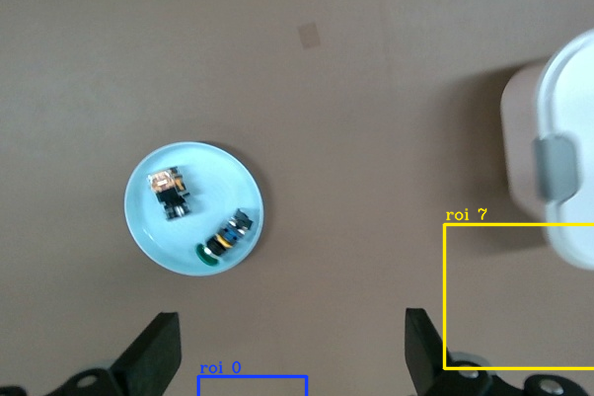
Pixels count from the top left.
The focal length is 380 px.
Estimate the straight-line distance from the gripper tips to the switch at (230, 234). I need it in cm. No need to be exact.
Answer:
35 centimeters
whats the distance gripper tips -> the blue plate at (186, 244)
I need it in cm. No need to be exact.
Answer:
41 centimeters
